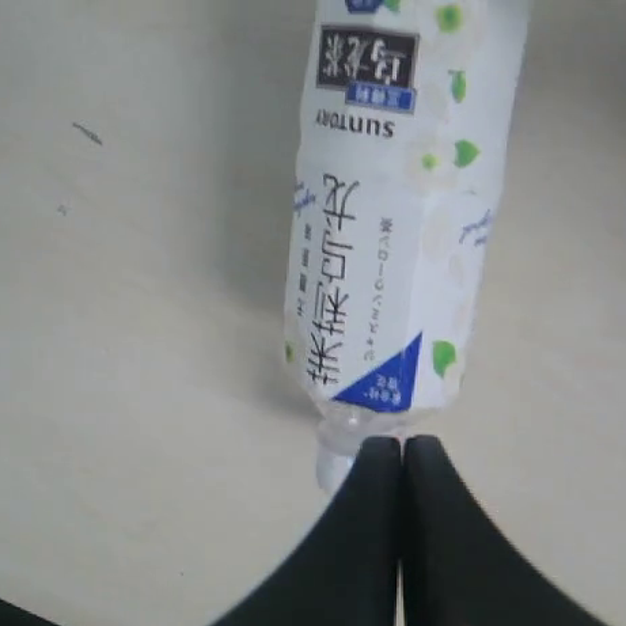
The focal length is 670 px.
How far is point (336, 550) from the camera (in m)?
0.08
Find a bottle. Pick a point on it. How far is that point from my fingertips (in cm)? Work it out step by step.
Where the fingertips would meet: pixel (407, 487), depth ≈ 12.0 cm
Bottle: pixel (410, 82), depth ≈ 17.4 cm
Ahead = object depth - fingertip depth = 17.4 - 12.0 = 5.4 cm
Right of the fingertips ≈ 0.2 cm
Down from the fingertips ≈ -9.0 cm
Straight-line distance = √(ahead² + right² + down²) = √(5.4² + 0.2² + (-9.0)²) = 10.5 cm
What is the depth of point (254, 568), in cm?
28.7
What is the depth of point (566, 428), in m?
0.25
